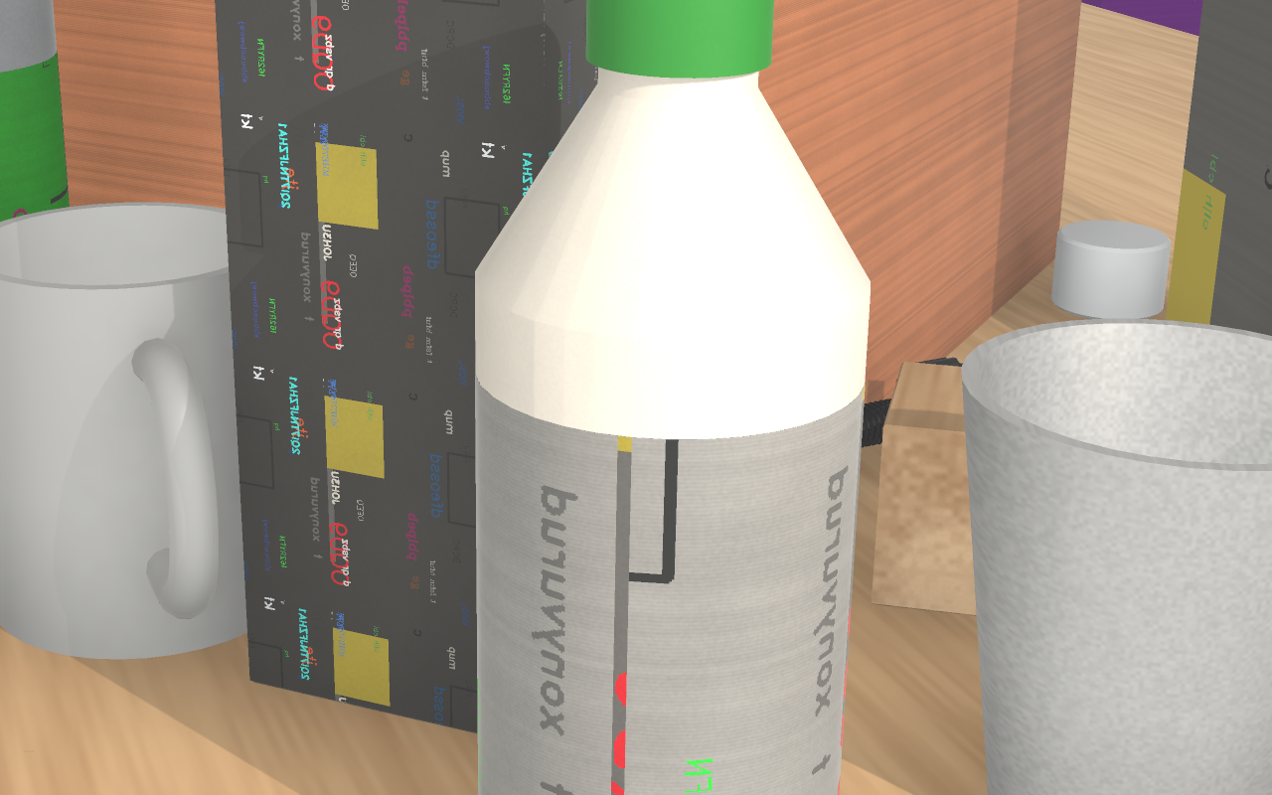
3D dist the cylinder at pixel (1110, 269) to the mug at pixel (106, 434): 37.3cm
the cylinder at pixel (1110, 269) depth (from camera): 68.3cm
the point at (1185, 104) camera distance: 102.0cm
